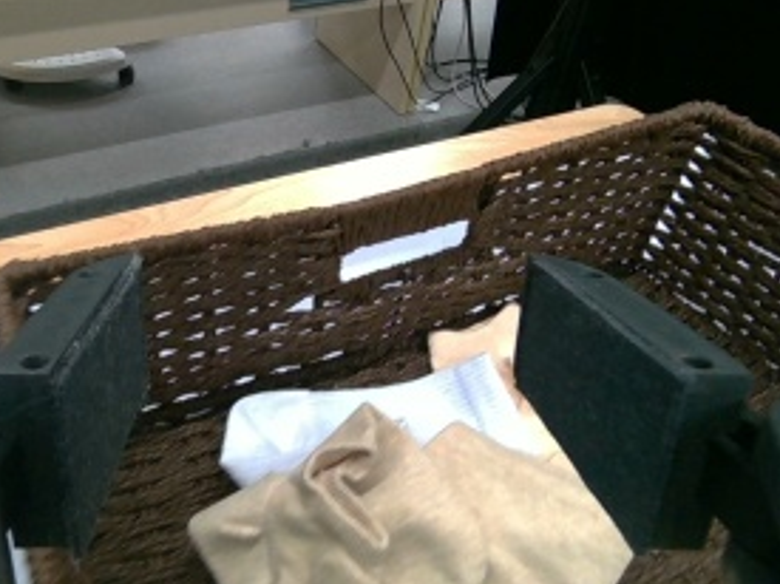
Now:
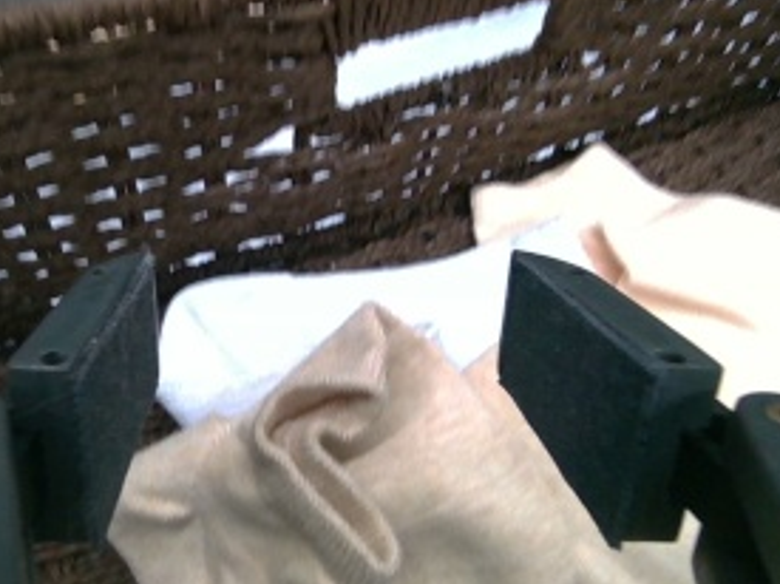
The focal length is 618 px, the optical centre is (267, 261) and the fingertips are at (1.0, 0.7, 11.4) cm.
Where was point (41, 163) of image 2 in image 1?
[164, 316]
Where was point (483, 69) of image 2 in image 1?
[431, 259]
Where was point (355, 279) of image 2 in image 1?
[352, 393]
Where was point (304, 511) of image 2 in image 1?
[333, 519]
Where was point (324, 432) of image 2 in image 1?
[343, 475]
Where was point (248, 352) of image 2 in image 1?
[282, 440]
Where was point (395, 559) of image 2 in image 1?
[386, 541]
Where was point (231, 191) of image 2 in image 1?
[272, 335]
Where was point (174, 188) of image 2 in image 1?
[239, 333]
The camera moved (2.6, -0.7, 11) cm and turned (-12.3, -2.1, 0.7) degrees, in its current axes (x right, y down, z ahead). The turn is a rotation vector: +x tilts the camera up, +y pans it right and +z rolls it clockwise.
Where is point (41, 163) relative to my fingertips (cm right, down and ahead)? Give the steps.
Same point in image 1: (164, 316)
Lens distortion: small
Without the rotation = (164, 316) rotated by (12.3, 2.1, -0.7) degrees = (187, 184)
Parallax in x = 187 - 41 = 146 px
Pixels from centre = 187 - 267 = -80 px
Depth = (focal length * move right - pixels from centre * move ahead) / parallax = (618 * 2.6 - (-80) * 11) / 146 = (1606.8 - (-880)) / 146 = 2486.8 / 146 = 17.0 cm
Right of the camera = (x - centre x) * depth / focal length = (41 - 267) * 17.0 / 618 = -6.2 cm
Down from the camera = (y - centre y) * depth / focal length = (163 - 261) * 17.0 / 618 = -2.7 cm
Offset = (right, down, depth) - fingertips = (-6.2, -2.7, 17.0) - (1.0, 0.7, 11.4) = (-7.2, -3.4, 5.6) cm
Between the fingers? no
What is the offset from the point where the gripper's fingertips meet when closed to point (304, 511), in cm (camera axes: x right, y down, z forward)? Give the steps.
Same point in image 1: (333, 519)
Lens distortion: small
Without the rotation = (333, 519) rotated by (12.3, 2.1, -0.7) degrees = (353, 374)
Parallax in y = 374 - 511 = -137 px
Pixels from centre = 374 - 261 = 113 px
Depth = (focal length * move down - pixels from centre * move ahead) / parallax = (618 * (-0.7) - 113 * 11) / (-137) = (-432.6 - 1243) / (-137) = -1675.6 / (-137) = 12.2 cm
Right of the camera = (x - centre x) * depth / focal length = (304 - 267) * 12.2 / 618 = 0.7 cm
Down from the camera = (y - centre y) * depth / focal length = (511 - 261) * 12.2 / 618 = 4.9 cm
Offset = (right, down, depth) - fingertips = (0.7, 4.9, 12.2) - (1.0, 0.7, 11.4) = (-0.3, 4.2, 0.8) cm
Between the fingers? no
